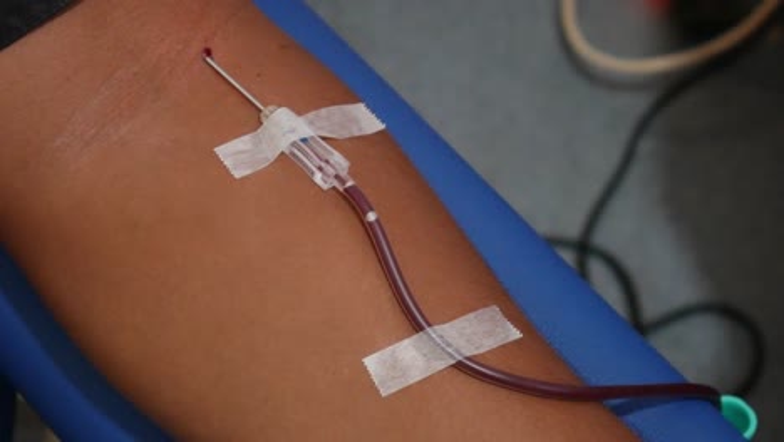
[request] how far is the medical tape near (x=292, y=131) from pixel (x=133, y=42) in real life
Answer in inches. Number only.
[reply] 2.8
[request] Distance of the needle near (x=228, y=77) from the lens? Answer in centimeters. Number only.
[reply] 47.2
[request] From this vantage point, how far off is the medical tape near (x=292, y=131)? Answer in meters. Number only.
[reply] 0.460
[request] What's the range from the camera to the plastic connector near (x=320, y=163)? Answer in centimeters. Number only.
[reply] 45.8
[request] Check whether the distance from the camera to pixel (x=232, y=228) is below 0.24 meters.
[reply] Nope.
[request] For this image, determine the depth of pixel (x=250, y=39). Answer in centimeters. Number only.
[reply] 48.8
